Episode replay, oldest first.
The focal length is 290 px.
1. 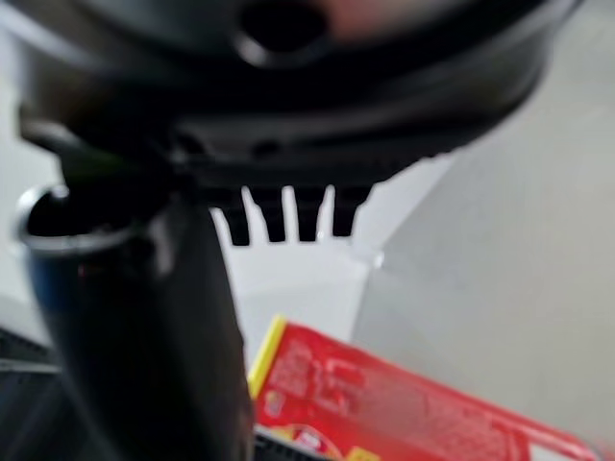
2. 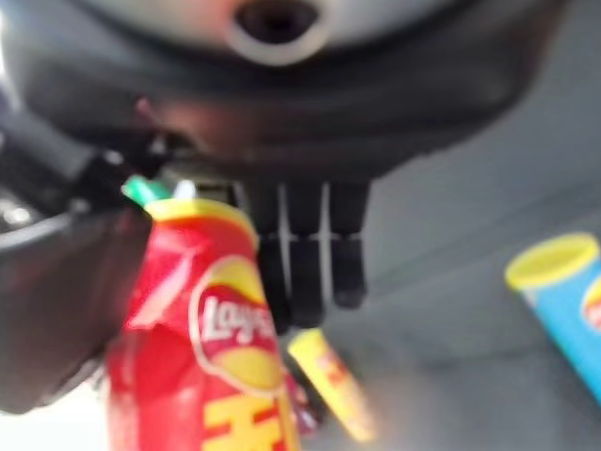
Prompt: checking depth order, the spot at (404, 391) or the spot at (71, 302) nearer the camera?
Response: the spot at (71, 302)

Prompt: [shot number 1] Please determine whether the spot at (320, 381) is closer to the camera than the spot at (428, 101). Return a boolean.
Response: false

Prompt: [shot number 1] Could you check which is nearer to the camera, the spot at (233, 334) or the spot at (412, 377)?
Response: the spot at (233, 334)

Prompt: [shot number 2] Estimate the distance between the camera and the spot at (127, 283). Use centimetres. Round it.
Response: 8 centimeters

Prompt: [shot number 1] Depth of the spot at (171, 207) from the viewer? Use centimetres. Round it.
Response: 6 centimeters

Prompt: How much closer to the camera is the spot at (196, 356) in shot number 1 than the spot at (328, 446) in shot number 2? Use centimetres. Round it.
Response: 51 centimeters

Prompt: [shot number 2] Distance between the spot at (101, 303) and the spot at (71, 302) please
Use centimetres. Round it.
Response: 1 centimeter

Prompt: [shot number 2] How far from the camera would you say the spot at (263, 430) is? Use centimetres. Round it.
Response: 8 centimeters

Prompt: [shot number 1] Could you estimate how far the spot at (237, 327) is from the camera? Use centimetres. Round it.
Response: 9 centimeters

